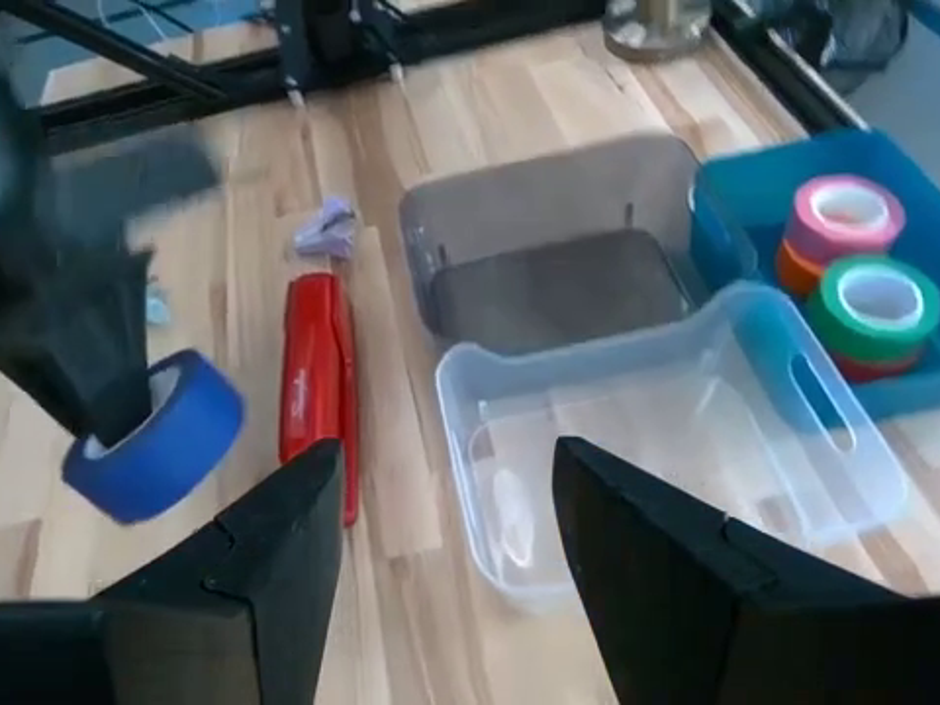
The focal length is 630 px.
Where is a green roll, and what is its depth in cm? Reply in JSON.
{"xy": [874, 304], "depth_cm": 37.0}
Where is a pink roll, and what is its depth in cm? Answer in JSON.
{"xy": [843, 212], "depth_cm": 40.8}
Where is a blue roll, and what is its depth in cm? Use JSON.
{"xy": [161, 441], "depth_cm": 22.3}
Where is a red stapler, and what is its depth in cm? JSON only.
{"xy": [314, 392], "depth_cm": 38.4}
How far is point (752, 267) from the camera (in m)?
0.364
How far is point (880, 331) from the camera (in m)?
0.353
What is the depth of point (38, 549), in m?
0.419
